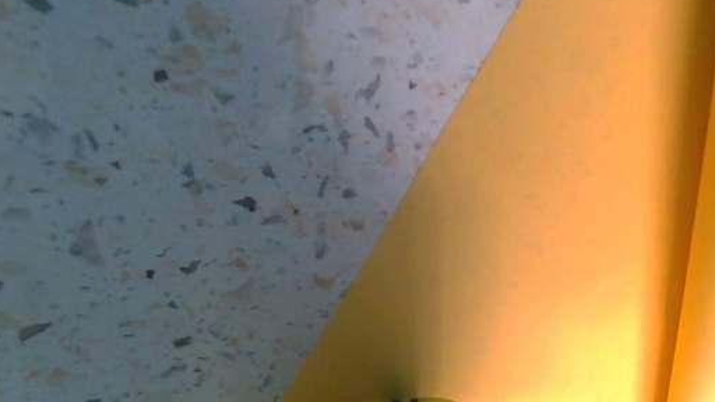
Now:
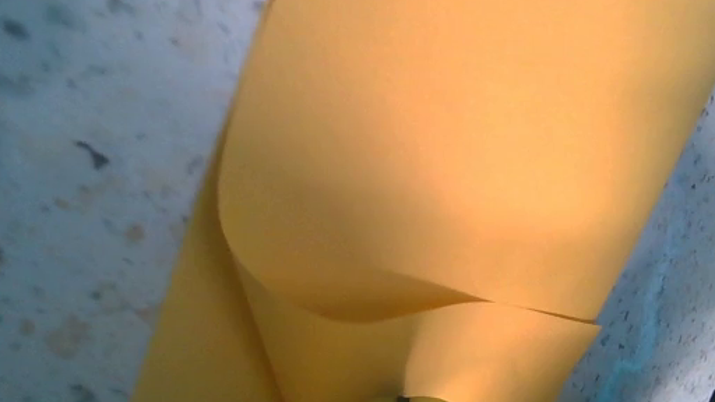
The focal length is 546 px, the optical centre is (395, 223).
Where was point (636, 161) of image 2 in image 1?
out of view
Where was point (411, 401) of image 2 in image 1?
on the gripper
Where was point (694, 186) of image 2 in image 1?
out of view
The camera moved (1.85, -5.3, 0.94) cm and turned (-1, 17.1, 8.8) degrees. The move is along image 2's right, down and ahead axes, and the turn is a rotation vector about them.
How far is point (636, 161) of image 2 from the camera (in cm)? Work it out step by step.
Same point in image 1: out of view, so can't triangulate
Estimated depth ≈ 12.3 cm
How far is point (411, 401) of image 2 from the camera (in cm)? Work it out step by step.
Same point in image 1: it moves with the camera, so can't triangulate
Estimated depth ≈ 8.4 cm
